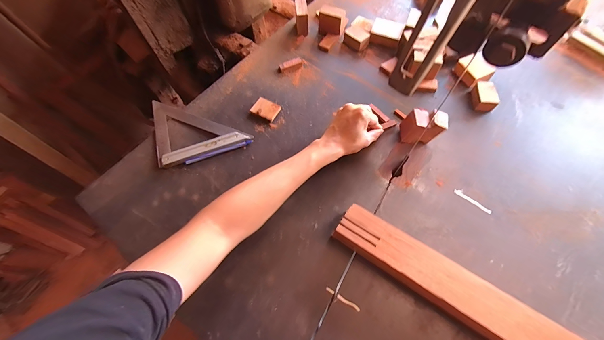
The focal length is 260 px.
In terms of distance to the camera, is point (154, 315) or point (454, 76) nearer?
point (154, 315)

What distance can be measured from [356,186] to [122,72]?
3.701 feet

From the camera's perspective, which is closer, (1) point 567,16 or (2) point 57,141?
(1) point 567,16

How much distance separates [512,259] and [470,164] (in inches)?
6.89

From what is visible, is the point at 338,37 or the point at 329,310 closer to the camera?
the point at 329,310

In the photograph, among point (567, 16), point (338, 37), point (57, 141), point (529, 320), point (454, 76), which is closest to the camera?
point (567, 16)

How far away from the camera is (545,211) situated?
1.483 feet

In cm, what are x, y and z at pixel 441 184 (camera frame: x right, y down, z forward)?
(25.9, 2.7, 48.4)

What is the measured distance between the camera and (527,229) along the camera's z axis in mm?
442

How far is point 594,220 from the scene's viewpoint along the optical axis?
17.41 inches

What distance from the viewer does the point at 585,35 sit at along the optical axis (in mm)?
613

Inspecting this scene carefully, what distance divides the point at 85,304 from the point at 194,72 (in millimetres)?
740

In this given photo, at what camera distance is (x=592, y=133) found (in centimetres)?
51.0

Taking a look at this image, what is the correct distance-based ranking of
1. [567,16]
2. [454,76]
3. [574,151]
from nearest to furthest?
[567,16], [574,151], [454,76]

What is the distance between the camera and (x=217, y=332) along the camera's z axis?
0.390 metres

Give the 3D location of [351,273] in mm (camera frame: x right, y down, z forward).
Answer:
(80, 167, 422)

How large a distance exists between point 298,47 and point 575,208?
64.9 centimetres

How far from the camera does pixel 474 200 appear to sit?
1.533ft

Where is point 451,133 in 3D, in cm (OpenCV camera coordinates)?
(30.6, -7.5, 53.1)

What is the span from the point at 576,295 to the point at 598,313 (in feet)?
0.103

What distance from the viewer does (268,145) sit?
21.15 inches

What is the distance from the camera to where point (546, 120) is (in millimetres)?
532

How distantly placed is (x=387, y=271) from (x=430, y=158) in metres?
0.234
